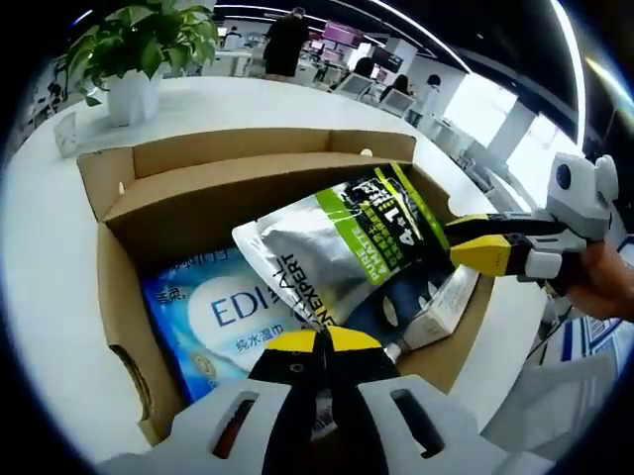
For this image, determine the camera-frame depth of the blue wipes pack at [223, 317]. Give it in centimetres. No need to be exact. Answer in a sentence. The depth is 11 centimeters.
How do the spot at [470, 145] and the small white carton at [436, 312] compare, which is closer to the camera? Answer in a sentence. That would be the small white carton at [436, 312].
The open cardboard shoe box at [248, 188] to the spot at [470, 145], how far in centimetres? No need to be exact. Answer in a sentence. It comes to 520 centimeters.
